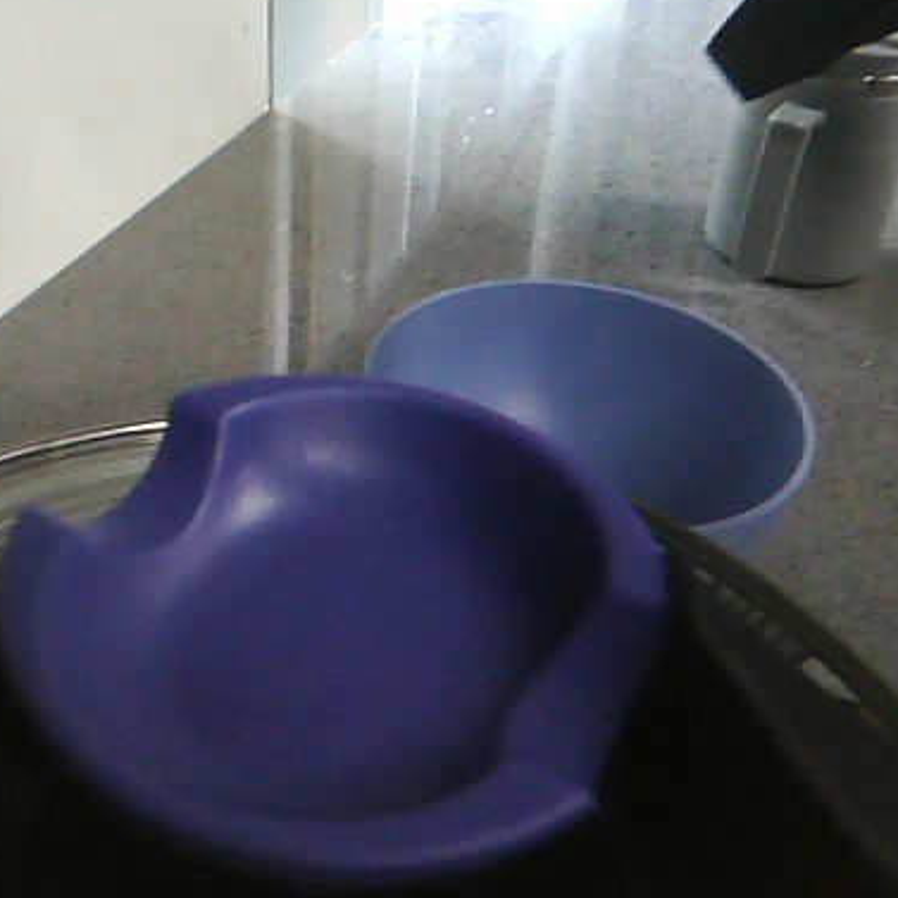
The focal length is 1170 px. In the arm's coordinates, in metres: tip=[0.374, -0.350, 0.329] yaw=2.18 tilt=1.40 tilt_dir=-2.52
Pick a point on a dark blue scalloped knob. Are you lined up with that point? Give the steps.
Dark blue scalloped knob: at (334, 644)
Spot straight below the gripper: (343, 631)
Offset right in the picture ≈ -0.001 m
Offset up in the picture ≈ -0.010 m
Picture right, in the arm's axes = (cos(yaw), sin(yaw)) = (cos(2.18), sin(2.18)) = (-0.572, 0.820)
Picture up, in the arm's axes = (-sin(yaw), cos(yaw)) = (-0.820, -0.572)
Move = offset right × picture right + offset up × picture up = -0.001 × (-0.572, 0.820) + (-0.010) × (-0.820, -0.572) = (0.009, 0.005) m
New position = tip + move = (0.374, -0.350) + (0.009, 0.005) = (0.383, -0.345) m
Length of the move = √(0.009² + 0.005²) = 0.010 m
Lined up (within 0.02 m)? 0.010 < 0.02, so yes
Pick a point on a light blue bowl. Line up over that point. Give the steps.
Light blue bowl: at (596, 406)
Spot straight below the gripper: (343, 631)
Offset right in the picture ≈ 0.101 m
Offset up in the picture ≈ 0.294 m
Picture right, in the arm's axes = (cos(yaw), sin(yaw)) = (cos(2.18), sin(2.18)) = (-0.572, 0.820)
Picture up, in the arm's axes = (-sin(yaw), cos(yaw)) = (-0.820, -0.572)
Move = offset right × picture right + offset up × picture up = 0.101 × (-0.572, 0.820) + 0.294 × (-0.820, -0.572) = (-0.299, -0.085) m
New position = tip + move = (0.374, -0.350) + (-0.299, -0.085) = (0.075, -0.435) m
Length of the move = √((-0.299)² + (-0.085)²) = 0.311 m
Lined up to begin with (within 0.02 m)? 0.311 ≥ 0.02, so no
